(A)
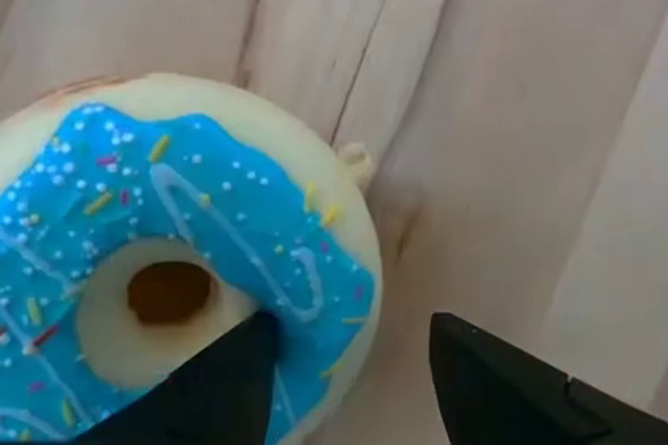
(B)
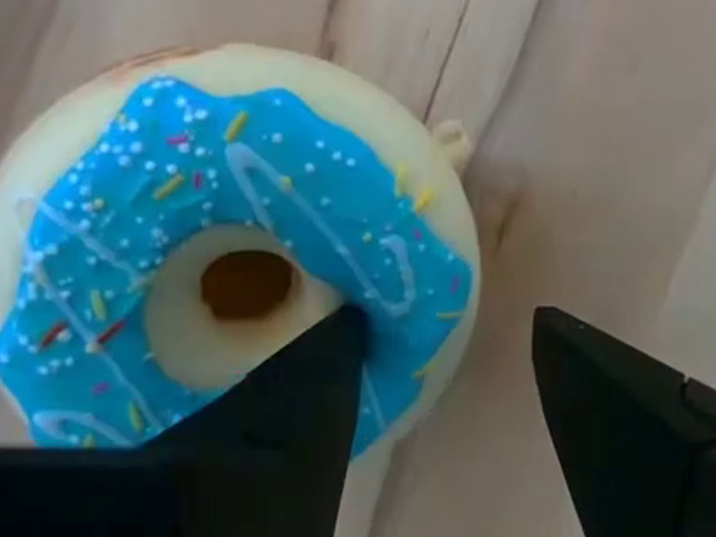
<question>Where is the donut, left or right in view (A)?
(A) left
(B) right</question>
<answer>(A)</answer>
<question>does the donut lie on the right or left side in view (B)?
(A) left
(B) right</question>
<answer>(A)</answer>
